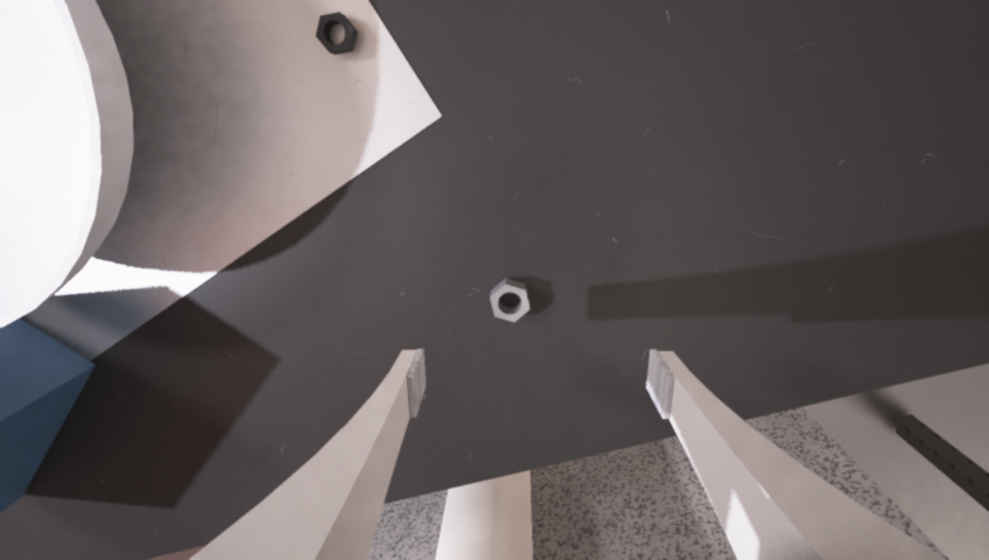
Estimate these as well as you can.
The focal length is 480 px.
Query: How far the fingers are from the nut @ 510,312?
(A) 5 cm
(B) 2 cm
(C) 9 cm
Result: A
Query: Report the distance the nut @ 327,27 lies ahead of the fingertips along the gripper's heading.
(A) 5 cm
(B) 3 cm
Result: A
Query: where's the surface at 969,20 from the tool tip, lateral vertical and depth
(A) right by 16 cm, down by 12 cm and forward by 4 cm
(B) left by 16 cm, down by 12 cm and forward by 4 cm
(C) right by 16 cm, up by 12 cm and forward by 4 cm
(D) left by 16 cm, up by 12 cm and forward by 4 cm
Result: C
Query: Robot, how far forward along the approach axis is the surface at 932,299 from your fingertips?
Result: 5 cm
